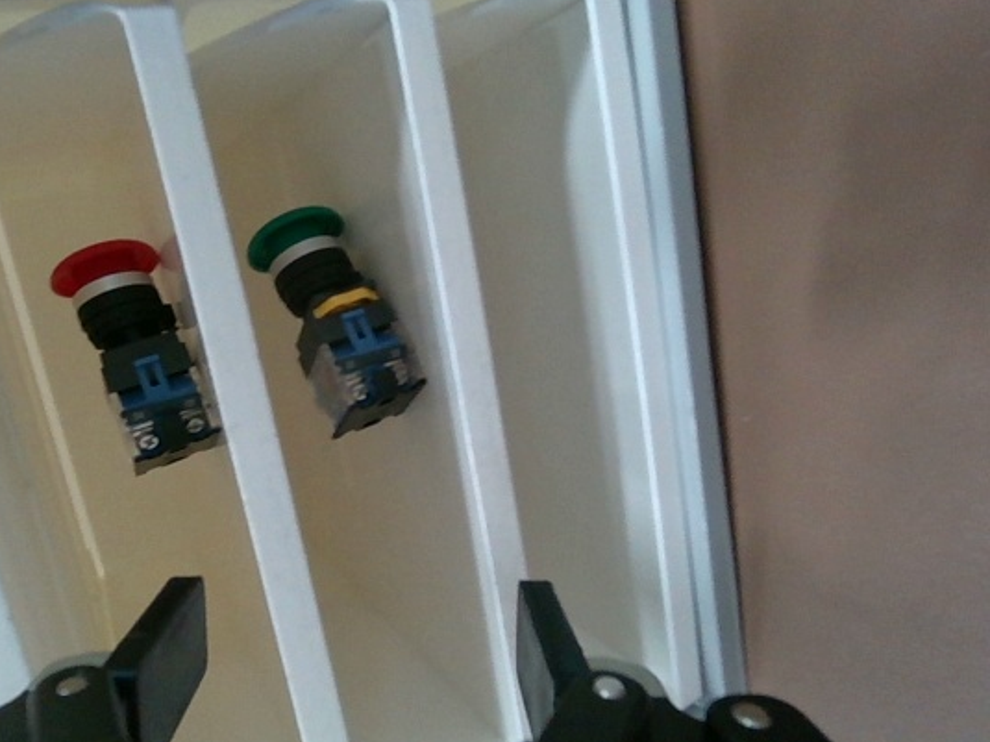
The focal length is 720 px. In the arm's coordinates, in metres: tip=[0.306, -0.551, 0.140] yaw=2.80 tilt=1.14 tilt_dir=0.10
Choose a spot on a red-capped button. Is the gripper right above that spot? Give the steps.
Red-capped button: pixel (124, 254)
Going straight down, the gripper lands at: (783, 455)
Offset right in the image ≈ -0.157 m
Offset up in the image ≈ 0.047 m
Image right, in the arm's axes = (cos(yaw), sin(yaw)) = (cos(2.80), sin(2.80)) = (-0.942, 0.335)
Image up, in the arm's axes = (-sin(yaw), cos(yaw)) = (-0.335, -0.942)
Move = offset right · image right + offset up · image up = -0.157 · (-0.942, 0.335) + 0.047 · (-0.335, -0.942) = (0.132, -0.097) m
Goal = tip + move = (0.306, -0.551) + (0.132, -0.097) = (0.438, -0.648) m
Distance to move = √(0.132² + (-0.097)²) = 0.164 m
Lined up (within 0.02 m)? 0.164 ≥ 0.02, so no
